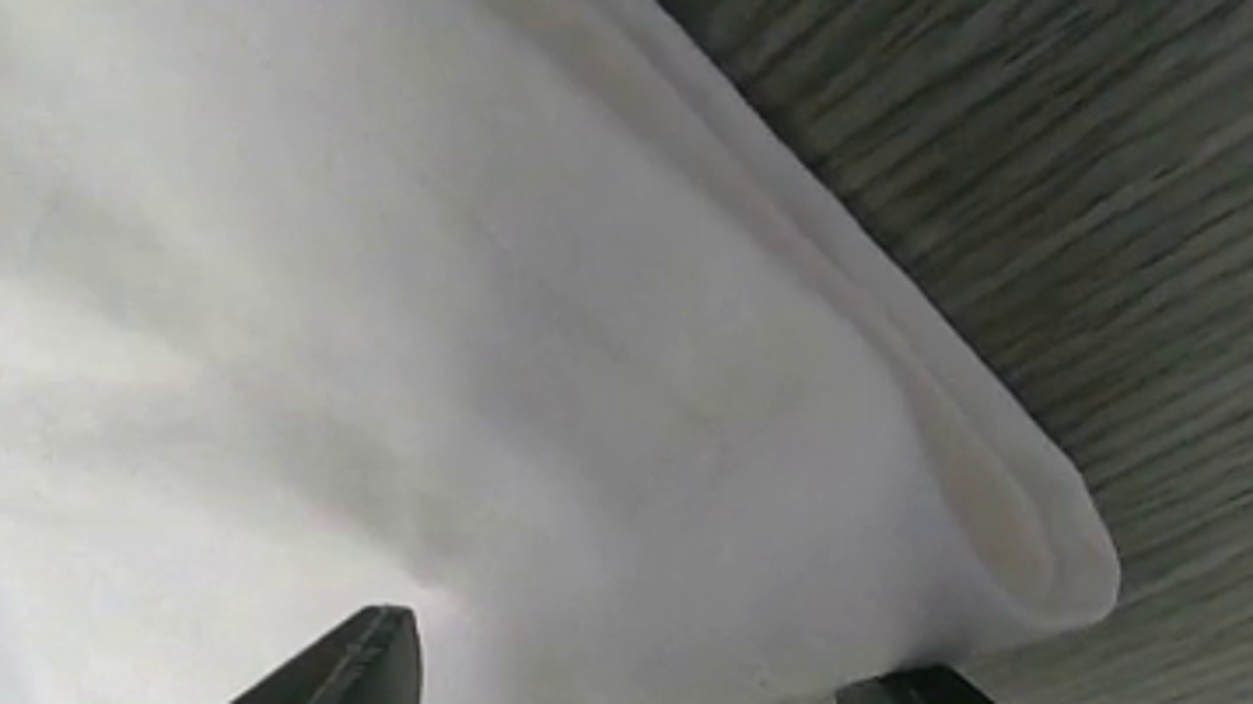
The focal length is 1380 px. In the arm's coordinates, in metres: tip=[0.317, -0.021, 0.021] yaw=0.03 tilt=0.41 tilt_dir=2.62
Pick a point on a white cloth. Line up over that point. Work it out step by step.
White cloth: pixel (124, 229)
Where the gripper would land: (629, 623)
Gap right in the picture ~ -0.057 m
Gap up in the picture ~ 0.038 m
Picture right, in the arm's axes = (cos(yaw), sin(yaw)) = (cos(0.03), sin(0.03)) = (1.000, 0.030)
Picture up, in the arm's axes = (-sin(yaw), cos(yaw)) = (-0.030, 1.000)
Move = gap right * picture right + gap up * picture up = -0.057 * (1.000, 0.030) + 0.038 * (-0.030, 1.000) = (-0.058, 0.036) m
Goal = tip + move = (0.317, -0.021) + (-0.058, 0.036) = (0.259, 0.015) m
Length of the move = sqrt((-0.058)**2 + 0.036**2) = 0.068 m
Lined up before the move (within 0.02 m)? 0.068 >= 0.02, so no
